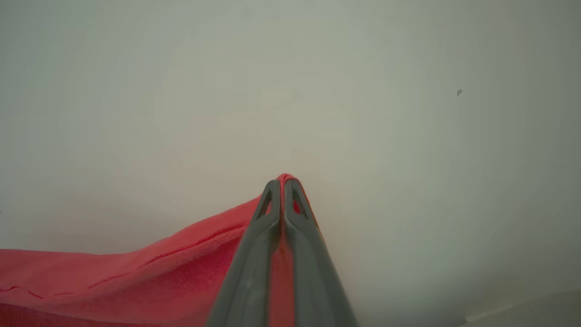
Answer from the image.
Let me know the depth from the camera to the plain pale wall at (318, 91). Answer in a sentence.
That's 0.245 m.

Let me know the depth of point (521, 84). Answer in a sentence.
That's 0.224 m.

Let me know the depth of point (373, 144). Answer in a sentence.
That's 0.262 m.

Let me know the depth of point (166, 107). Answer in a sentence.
That's 0.263 m.

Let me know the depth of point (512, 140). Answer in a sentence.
That's 0.249 m.

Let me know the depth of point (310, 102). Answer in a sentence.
That's 0.250 m.

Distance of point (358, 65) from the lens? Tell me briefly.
About 0.231 m.

